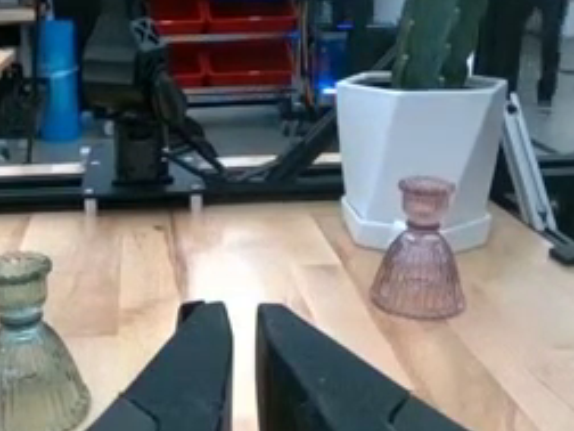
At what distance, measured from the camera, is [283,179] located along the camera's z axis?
0.799 meters

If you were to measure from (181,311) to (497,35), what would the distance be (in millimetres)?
412

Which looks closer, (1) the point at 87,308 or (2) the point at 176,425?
(2) the point at 176,425

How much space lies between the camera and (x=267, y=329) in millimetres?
96

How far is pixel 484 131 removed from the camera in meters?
0.629

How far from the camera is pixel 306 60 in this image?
462.9 centimetres

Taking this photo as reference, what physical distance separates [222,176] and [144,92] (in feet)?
0.446

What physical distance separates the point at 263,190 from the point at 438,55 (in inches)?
9.59

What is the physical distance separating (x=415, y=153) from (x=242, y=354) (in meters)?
0.238

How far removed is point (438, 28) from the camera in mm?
625

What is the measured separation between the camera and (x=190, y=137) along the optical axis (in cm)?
76.3

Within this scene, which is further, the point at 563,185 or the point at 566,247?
the point at 563,185

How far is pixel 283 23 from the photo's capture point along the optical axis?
477.0 cm

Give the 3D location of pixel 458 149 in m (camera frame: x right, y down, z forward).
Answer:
(0.136, -0.054, 0.624)

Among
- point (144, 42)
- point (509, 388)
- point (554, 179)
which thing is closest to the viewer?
point (509, 388)

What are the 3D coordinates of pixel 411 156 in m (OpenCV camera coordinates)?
(0.098, -0.049, 0.624)

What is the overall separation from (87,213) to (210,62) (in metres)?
4.251

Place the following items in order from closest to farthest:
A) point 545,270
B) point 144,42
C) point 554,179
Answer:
point 545,270, point 144,42, point 554,179

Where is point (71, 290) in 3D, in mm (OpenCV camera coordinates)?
(-171, 59, 566)

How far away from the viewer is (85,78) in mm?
697

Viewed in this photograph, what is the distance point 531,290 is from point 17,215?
482mm

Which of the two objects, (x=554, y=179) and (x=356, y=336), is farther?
(x=554, y=179)

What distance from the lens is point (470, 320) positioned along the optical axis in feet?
1.795
